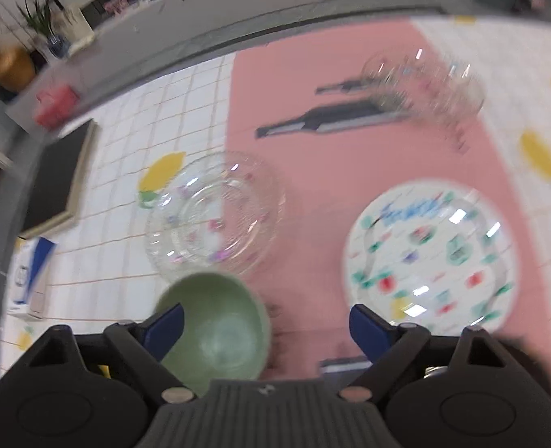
**Question:** Estimate the distance from the camera to the surface at (452, 316). Measure in centimeters. Leave out the unit.
**Answer:** 19.2

**Question:** please estimate depth for the surface at (23, 149)
Measure in centimeters. Leave out the unit.
**Answer:** 160.1

**Question:** how far away is the surface at (326, 250) from the camera in this shot
Measure in centimeters. Leave out the unit.
**Answer:** 24.9

**Question:** Quick one: depth of the surface at (301, 149), in centimeters? Leave out the unit.
**Answer:** 30.2

**Question:** The surface at (460, 96) and the surface at (196, 354): which one is nearer to the camera?
**Answer:** surface at (196, 354)

**Question:** Check: the surface at (9, 226) nearer than 200 centimetres to camera?
**Answer:** Yes.

